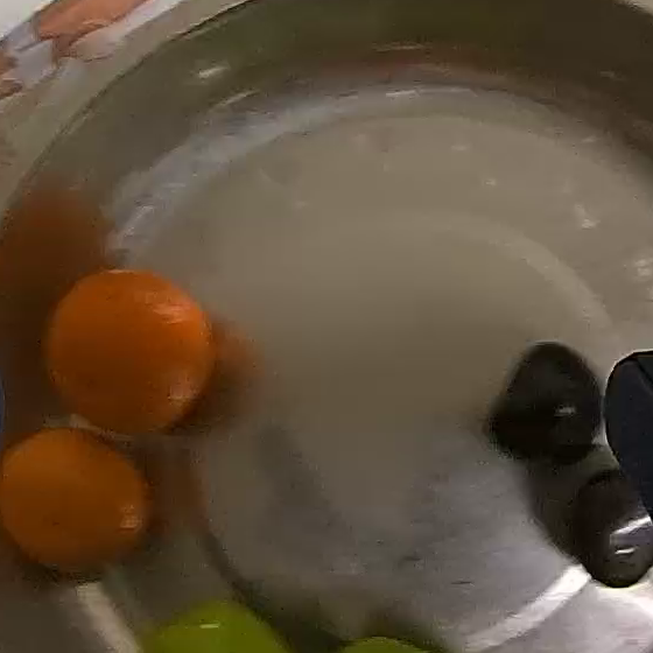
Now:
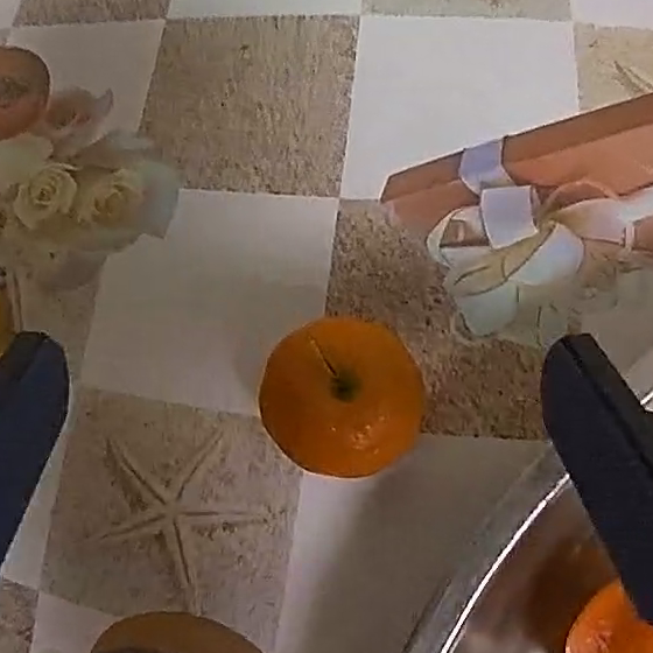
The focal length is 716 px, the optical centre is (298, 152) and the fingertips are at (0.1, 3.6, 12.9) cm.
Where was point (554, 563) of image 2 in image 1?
[45, 278]
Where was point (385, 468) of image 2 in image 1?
out of view
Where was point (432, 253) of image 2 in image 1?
out of view
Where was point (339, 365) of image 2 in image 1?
out of view
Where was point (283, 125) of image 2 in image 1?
out of view
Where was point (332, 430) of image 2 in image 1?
out of view
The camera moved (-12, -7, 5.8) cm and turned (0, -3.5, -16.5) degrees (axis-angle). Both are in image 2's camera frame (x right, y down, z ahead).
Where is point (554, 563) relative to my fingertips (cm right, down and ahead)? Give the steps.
Same point in image 1: (45, 278)
Lens distortion: too large to triangulate
Estimated depth ≈ 13.0 cm
Right of the camera ≈ 5.6 cm
Down from the camera ≈ 9.0 cm
Offset = (right, down, depth) - fingertips = (5.6, 9.0, 13.0) - (0.1, 3.6, 12.9) = (5.5, 5.4, 0.1) cm
If I closed now, would that point be between the fingertips? no
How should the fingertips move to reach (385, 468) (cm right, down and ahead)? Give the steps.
Same point in image 1: out of view, so can't triangulate
Estimated depth ≈ 14.8 cm
Right of the camera ≈ 1.9 cm
Down from the camera ≈ 7.0 cm
Offset = (right, down, depth) - fingertips = (1.9, 7.0, 14.8) - (0.1, 3.6, 12.9) = (1.8, 3.4, 1.9) cm
If I closed now, would that point be between the fingertips? no
